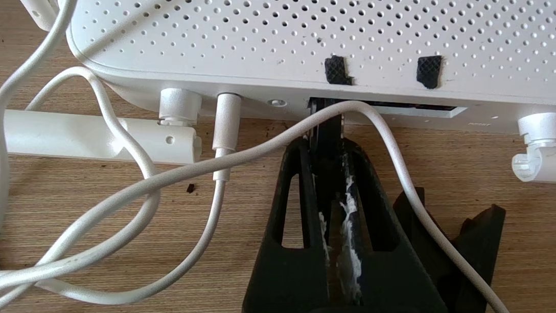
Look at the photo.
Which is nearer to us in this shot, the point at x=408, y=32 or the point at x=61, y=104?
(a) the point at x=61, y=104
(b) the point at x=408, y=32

b

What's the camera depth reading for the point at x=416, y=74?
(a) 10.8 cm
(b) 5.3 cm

a

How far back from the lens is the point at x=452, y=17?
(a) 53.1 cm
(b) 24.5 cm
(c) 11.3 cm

c

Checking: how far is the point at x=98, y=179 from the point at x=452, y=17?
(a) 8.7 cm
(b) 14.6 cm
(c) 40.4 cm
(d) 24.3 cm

b

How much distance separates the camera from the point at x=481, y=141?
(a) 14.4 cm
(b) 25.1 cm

a

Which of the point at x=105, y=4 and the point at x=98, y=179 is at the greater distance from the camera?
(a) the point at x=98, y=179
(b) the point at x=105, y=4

a

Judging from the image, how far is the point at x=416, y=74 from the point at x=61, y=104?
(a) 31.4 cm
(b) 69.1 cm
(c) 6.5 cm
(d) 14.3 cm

d

